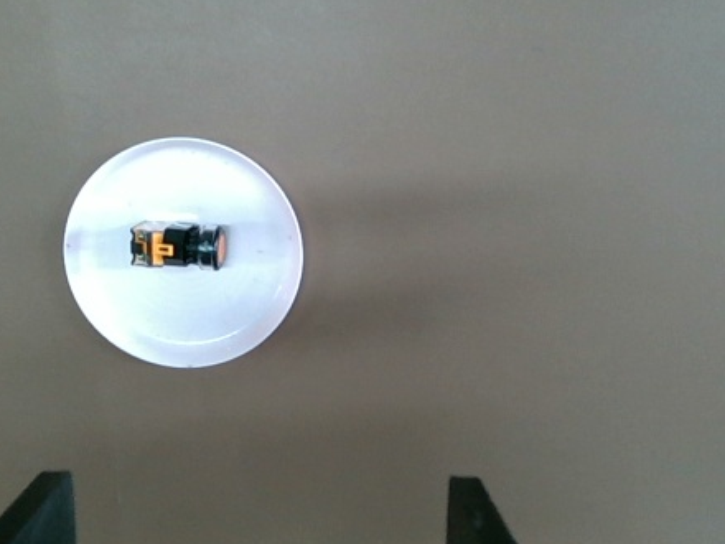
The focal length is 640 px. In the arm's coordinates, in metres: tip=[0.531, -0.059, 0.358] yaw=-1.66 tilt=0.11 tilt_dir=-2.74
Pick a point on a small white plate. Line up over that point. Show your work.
Small white plate: pixel (175, 315)
Going straight down, the gripper lands at: (266, 239)
Gap right in the image ≈ -0.078 m
Gap up in the image ≈ -0.062 m
Image right, in the arm's axes = (cos(yaw), sin(yaw)) = (cos(-1.66), sin(-1.66)) = (-0.089, -0.996)
Image up, in the arm's axes = (-sin(yaw), cos(yaw)) = (0.996, -0.089)
Move = gap right * image right + gap up * image up = -0.078 * (-0.089, -0.996) + (-0.062) * (0.996, -0.089) = (-0.055, 0.083) m
Target = tip + move = (0.531, -0.059) + (-0.055, 0.083) = (0.476, 0.024) m
Length of the move = sqrt((-0.055)^2 + 0.083^2) = 0.100 m
Lined up already (within 0.02 m)? 0.100 >= 0.02, so no
